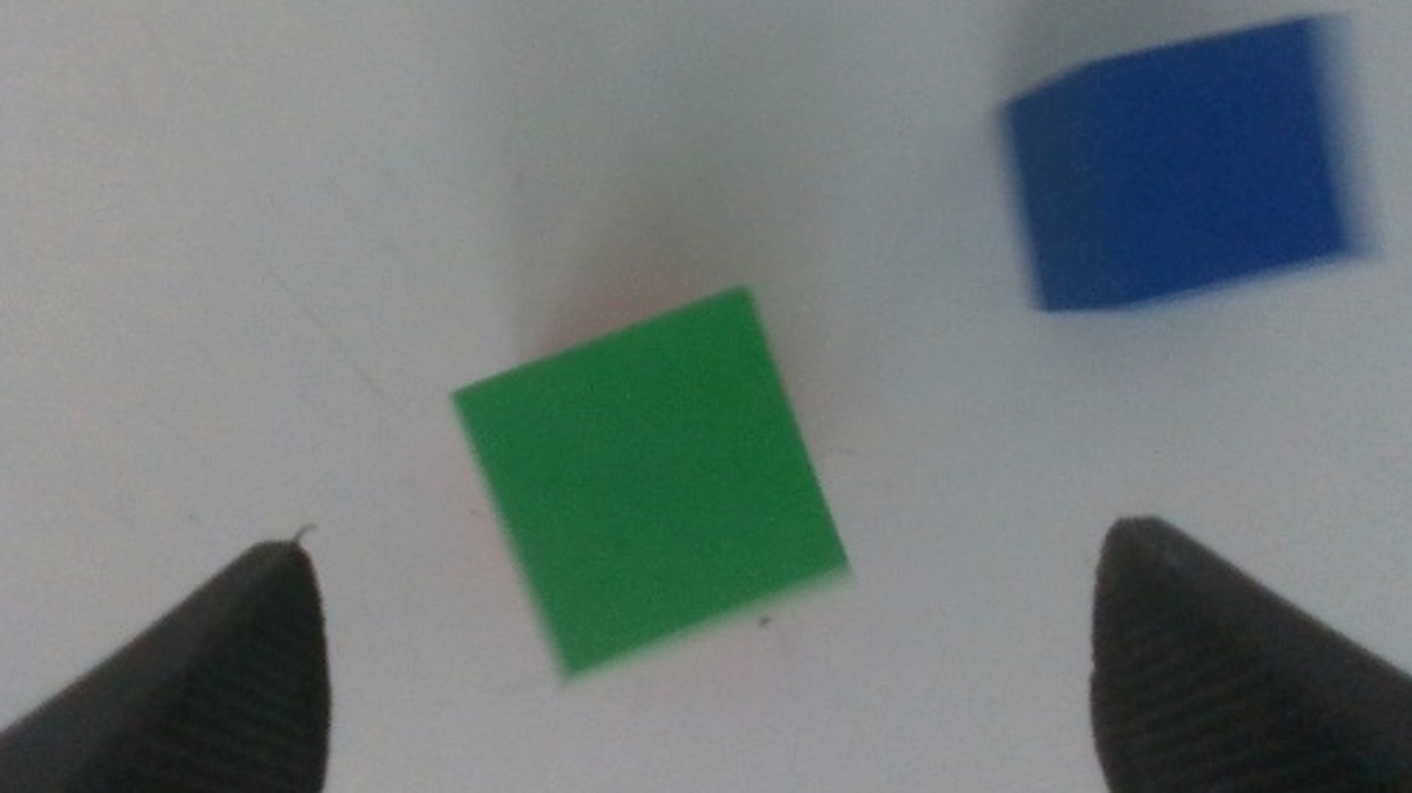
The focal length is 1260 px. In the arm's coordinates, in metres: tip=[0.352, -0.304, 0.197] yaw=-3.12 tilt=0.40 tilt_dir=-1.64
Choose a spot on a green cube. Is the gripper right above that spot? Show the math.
Green cube: at (639, 441)
Where the gripper would land: (683, 495)
Error right in the picture ≈ -0.007 m
Error up in the picture ≈ 0.009 m
Picture right, in the arm's axes = (cos(yaw), sin(yaw)) = (cos(-3.12), sin(-3.12)) = (-1.000, -0.022)
Picture up, in the arm's axes = (-sin(yaw), cos(yaw)) = (0.022, -1.000)
Move = error right * picture right + error up * picture up = -0.007 * (-1.000, -0.022) + 0.009 * (0.022, -1.000) = (0.007, -0.009) m
New position = tip + move = (0.352, -0.304) + (0.007, -0.009) = (0.359, -0.313) m
Length of the move = sqrt(0.007^2 + (-0.009)^2) = 0.011 m
Lined up (within 0.02 m)? 0.011 < 0.02, so yes
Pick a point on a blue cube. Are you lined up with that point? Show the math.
Blue cube: at (1176, 159)
Where the gripper would land: (683, 495)
Error right in the picture ≈ 0.103 m
Error up in the picture ≈ 0.057 m
Picture right, in the arm's axes = (cos(yaw), sin(yaw)) = (cos(-3.12), sin(-3.12)) = (-1.000, -0.022)
Picture up, in the arm's axes = (-sin(yaw), cos(yaw)) = (0.022, -1.000)
Move = error right * picture right + error up * picture up = 0.103 * (-1.000, -0.022) + 0.057 * (0.022, -1.000) = (-0.102, -0.059) m
New position = tip + move = (0.352, -0.304) + (-0.102, -0.059) = (0.250, -0.363) m
Length of the move = sqrt((-0.102)^2 + (-0.059)^2) = 0.118 m
Lined up (within 0.02 m)? 0.118 >= 0.02, so no
